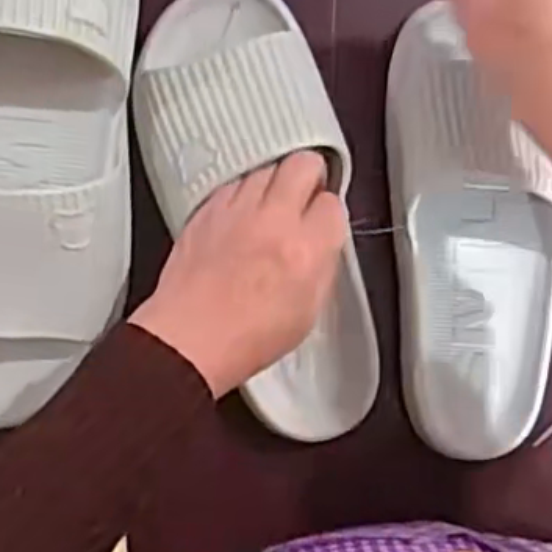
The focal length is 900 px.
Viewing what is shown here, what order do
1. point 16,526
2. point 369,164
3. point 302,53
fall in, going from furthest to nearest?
point 369,164 → point 302,53 → point 16,526

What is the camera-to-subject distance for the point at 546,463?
52.0 cm

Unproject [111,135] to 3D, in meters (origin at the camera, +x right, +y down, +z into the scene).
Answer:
(-0.087, -0.074, 0.473)

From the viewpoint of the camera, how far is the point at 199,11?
1.647ft

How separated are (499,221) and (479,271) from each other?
0.032 metres

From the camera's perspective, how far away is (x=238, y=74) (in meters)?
0.475

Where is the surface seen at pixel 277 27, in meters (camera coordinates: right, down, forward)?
(0.001, -0.143, 0.509)

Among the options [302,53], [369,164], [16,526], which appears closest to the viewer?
[16,526]

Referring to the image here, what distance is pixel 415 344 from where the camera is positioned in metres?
0.499

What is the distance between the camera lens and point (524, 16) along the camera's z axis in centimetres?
38.8

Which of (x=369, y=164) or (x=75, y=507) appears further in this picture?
(x=369, y=164)

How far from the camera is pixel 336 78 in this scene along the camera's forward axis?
53.4 cm

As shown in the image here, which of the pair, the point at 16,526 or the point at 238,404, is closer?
the point at 16,526

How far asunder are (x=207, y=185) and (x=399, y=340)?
0.145 metres

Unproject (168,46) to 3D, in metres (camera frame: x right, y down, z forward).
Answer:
(-0.060, -0.128, 0.497)

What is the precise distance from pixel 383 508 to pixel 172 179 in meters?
0.217

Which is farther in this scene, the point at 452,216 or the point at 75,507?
the point at 452,216

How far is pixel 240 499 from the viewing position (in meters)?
0.491

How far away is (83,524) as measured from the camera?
1.216ft

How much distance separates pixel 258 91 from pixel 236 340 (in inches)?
5.43

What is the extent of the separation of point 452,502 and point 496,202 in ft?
0.568

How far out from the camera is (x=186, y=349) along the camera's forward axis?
1.359 feet

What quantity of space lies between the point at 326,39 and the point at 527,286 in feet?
0.612
